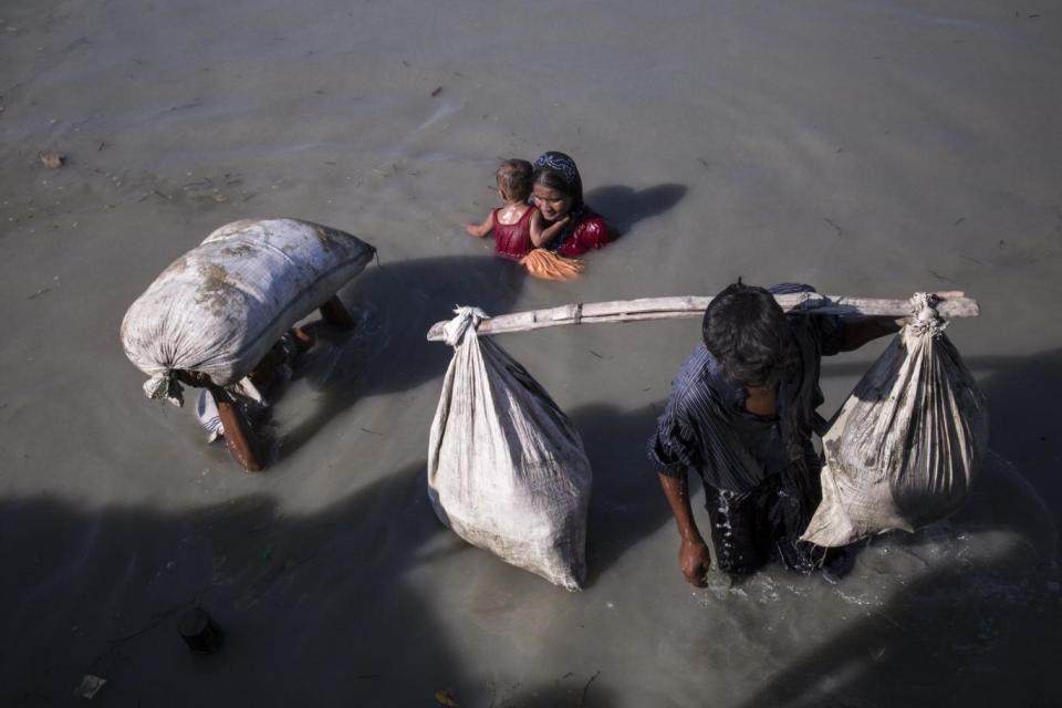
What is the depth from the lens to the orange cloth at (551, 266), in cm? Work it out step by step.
Edges: (522, 258), (579, 275)
Real size parallel to the image plane ≈ 35.1 cm
Size in the image = √((579 - 522)² + (275 - 258)²) = 59 px
Focal length ≈ 800 px
Depth = focal length · real size / size in the image = 800 · 35.1 / 59 = 475.9 cm
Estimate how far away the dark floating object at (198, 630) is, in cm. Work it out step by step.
Edges: (185, 611), (215, 651)
Real size parallel to the image plane ≈ 18.6 cm
Size in the image = √((215 - 185)² + (651 - 611)²) = 50 px
Depth = focal length · real size / size in the image = 800 · 18.6 / 50 = 297.6 cm
